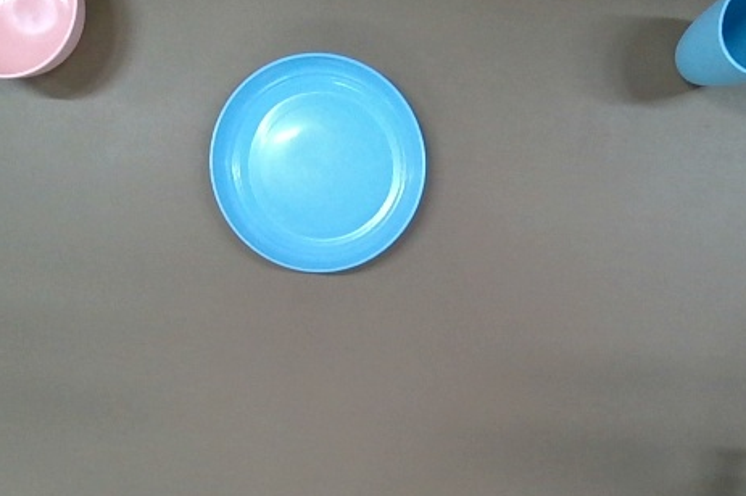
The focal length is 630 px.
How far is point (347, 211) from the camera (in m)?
0.595
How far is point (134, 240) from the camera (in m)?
0.608
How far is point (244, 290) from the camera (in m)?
0.615
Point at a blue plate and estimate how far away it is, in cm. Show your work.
Pixel: (318, 160)
Edge pixels: (240, 86), (394, 239)
Apparent span = √((394 − 240)² + (239 − 86)²) = 217 px
True span ≈ 19.9 cm
Distance = focal length × true span ÷ apparent span = 630 × 19.9 ÷ 217 = 57.8 cm
